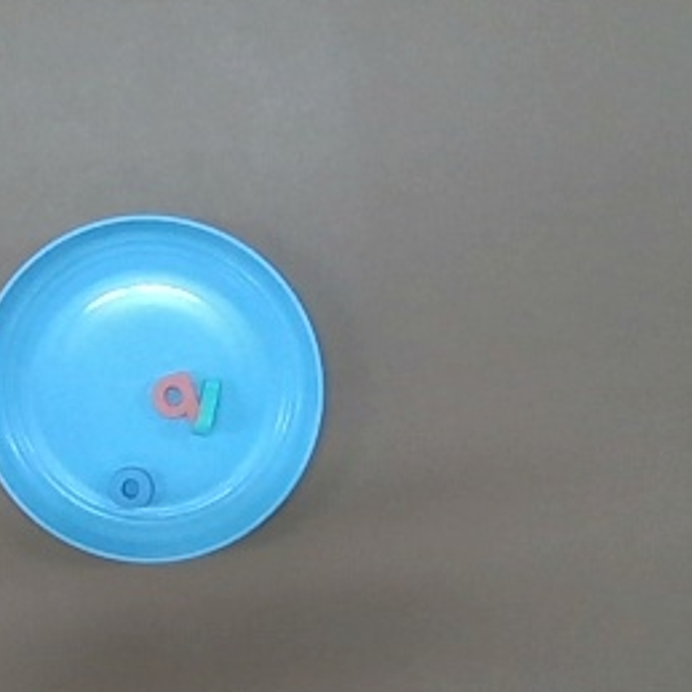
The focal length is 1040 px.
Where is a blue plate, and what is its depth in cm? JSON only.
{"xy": [150, 388], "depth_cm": 60.3}
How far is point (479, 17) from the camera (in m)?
0.573
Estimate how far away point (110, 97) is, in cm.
58.0
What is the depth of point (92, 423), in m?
0.606
